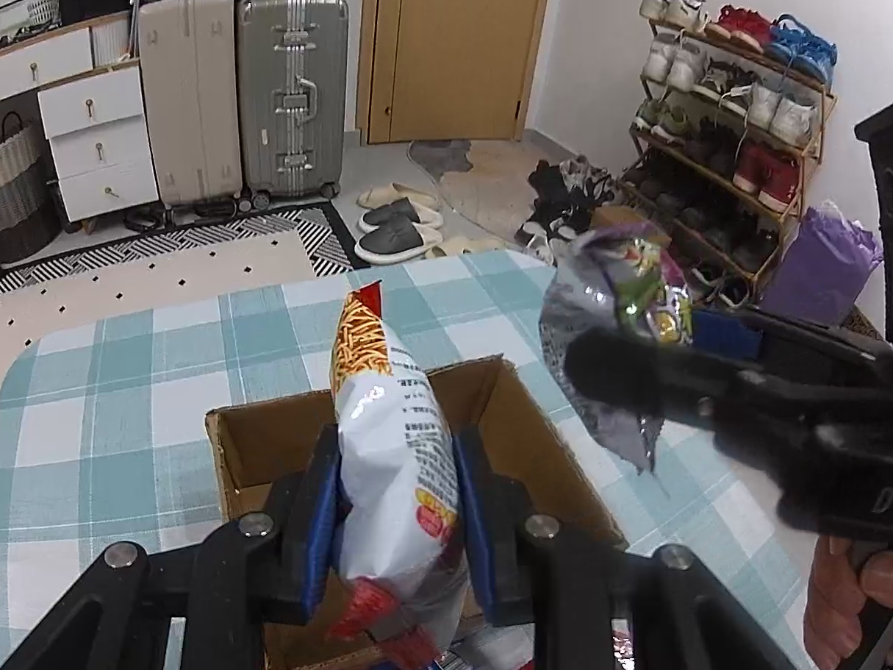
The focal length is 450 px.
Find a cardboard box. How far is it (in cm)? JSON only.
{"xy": [264, 442], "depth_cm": 29.3}
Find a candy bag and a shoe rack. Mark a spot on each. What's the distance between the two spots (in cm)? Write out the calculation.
Candy bag: pixel (403, 565), depth ≈ 8.2 cm
Shoe rack: pixel (737, 193), depth ≈ 108.1 cm
Difference across the image ≈ 114.3 cm
Depth difference = 108.1 - 8.2 = 99.9 cm
Distance = sqrt(difference across the image^2 + depth difference^2) = sqrt(114.3^2 + 99.9^2) = 151.8 cm
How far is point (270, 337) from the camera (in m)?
0.47
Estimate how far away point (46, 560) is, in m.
0.24
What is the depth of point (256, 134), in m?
1.35
